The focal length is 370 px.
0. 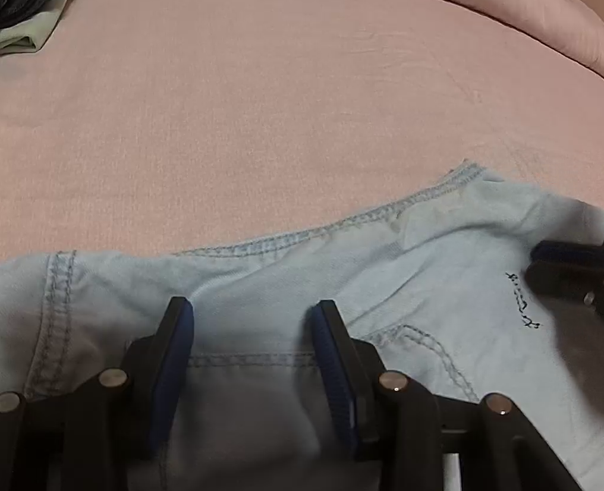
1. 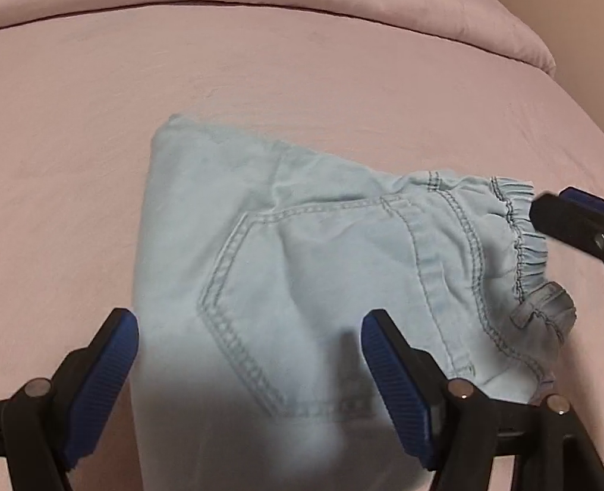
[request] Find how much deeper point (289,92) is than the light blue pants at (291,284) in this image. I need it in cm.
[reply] about 15.7 centimeters
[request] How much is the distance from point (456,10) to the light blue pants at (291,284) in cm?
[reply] about 64.3 centimeters
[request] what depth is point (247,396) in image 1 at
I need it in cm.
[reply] about 13.1 centimeters
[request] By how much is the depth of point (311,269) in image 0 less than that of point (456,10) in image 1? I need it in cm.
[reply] 39.2 centimeters
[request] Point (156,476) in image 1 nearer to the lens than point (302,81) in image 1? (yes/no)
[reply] yes
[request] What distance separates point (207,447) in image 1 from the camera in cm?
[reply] about 11.9 centimeters
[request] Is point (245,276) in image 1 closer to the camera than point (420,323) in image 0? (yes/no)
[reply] no
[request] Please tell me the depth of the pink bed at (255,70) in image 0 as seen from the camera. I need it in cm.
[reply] about 19.6 centimeters
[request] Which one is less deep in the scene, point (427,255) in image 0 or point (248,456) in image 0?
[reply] point (248,456) in image 0
